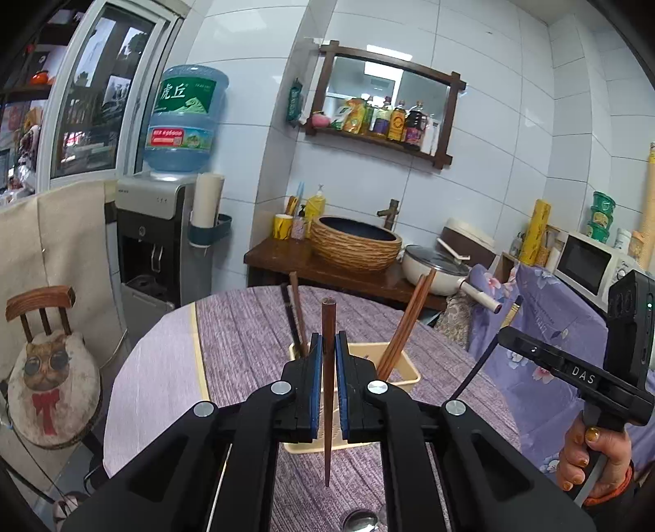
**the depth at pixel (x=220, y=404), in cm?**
31.8

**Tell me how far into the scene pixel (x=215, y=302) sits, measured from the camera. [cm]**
55.4

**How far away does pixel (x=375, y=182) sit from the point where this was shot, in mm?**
1179

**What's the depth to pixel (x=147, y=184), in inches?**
23.6

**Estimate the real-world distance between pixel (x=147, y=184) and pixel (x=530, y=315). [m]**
1.585

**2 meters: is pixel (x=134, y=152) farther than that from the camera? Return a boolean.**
False

